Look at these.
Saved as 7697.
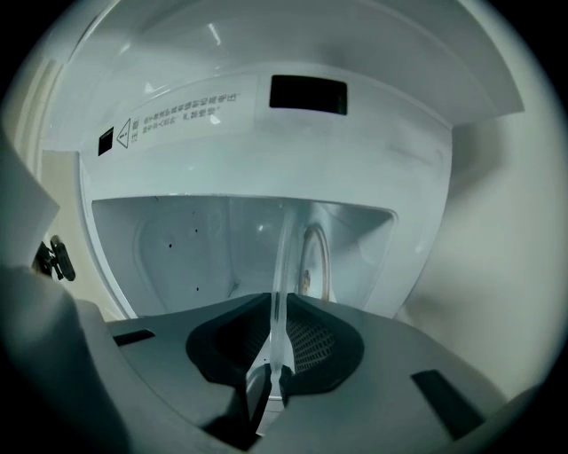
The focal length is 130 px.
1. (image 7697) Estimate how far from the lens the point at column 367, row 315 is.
61 mm
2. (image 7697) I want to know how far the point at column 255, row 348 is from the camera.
80 mm
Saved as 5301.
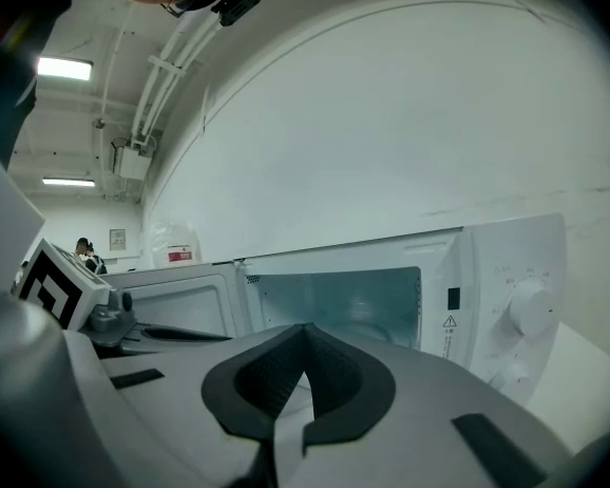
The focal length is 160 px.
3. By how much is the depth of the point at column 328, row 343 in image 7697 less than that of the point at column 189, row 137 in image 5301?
1202 mm
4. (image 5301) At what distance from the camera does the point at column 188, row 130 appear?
1295 mm
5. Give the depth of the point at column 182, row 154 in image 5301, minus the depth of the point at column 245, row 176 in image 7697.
1309 mm
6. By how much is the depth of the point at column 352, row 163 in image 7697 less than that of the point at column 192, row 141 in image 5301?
1162 mm
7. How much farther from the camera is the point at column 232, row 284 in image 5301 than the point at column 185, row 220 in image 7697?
93 mm
